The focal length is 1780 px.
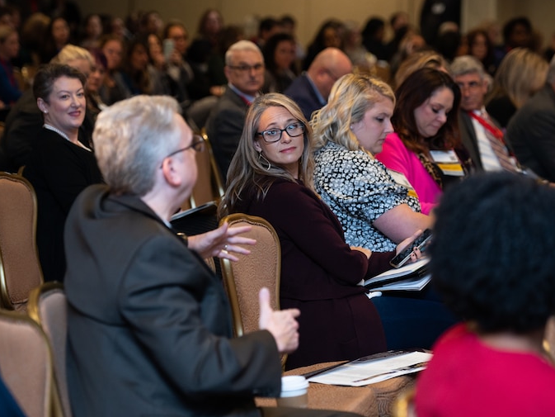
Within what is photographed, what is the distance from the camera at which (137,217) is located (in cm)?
385

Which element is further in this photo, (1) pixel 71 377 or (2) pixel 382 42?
(2) pixel 382 42

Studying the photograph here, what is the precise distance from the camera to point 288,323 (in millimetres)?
4016

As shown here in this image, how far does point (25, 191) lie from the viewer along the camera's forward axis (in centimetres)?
733

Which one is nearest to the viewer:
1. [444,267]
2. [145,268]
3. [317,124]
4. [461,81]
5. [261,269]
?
[444,267]

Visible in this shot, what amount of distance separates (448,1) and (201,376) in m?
20.9

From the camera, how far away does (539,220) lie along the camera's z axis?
2813 mm

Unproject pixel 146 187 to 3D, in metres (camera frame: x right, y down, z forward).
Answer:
(-0.29, -0.05, 3.94)

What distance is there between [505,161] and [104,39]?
508cm

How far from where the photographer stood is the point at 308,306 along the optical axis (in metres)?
6.07

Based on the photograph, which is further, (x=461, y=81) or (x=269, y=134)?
(x=461, y=81)

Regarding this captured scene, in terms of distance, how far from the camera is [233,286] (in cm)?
573

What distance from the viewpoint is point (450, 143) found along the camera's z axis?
8973mm

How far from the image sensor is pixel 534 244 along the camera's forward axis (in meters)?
2.79

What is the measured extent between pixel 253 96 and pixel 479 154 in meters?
1.92

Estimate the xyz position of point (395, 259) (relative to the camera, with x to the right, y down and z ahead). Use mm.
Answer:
(444, 193, 6694)

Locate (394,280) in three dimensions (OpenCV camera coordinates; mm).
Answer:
(439, 269, 6666)

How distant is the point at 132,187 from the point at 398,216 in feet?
10.2

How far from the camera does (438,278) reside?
2942 mm

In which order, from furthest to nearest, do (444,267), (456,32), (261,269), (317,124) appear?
(456,32) > (317,124) > (261,269) > (444,267)

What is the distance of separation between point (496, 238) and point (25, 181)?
4.75 meters

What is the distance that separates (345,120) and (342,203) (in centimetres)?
46

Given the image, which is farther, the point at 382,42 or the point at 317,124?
the point at 382,42
